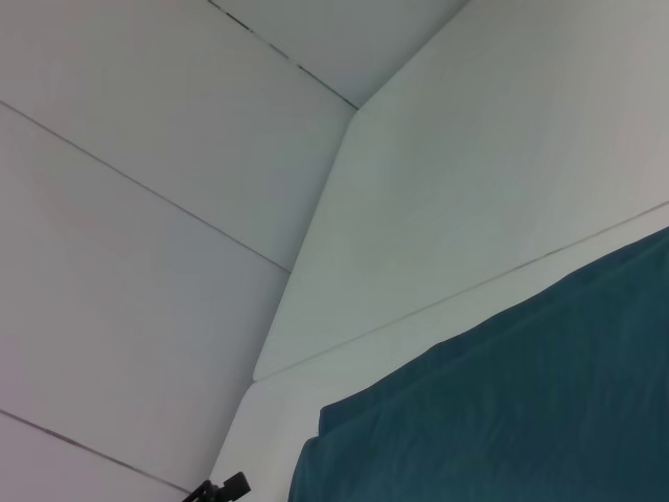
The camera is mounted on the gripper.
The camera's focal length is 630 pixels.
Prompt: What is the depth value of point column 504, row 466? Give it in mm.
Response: Somewhere near 415 mm.

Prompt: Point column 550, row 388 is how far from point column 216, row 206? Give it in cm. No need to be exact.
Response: roughly 72 cm

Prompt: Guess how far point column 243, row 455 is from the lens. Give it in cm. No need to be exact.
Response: It's about 82 cm away.

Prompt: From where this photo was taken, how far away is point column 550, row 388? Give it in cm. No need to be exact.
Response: Roughly 42 cm.

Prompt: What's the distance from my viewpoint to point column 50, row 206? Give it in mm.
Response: Roughly 905 mm.

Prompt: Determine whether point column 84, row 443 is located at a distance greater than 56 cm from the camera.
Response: yes

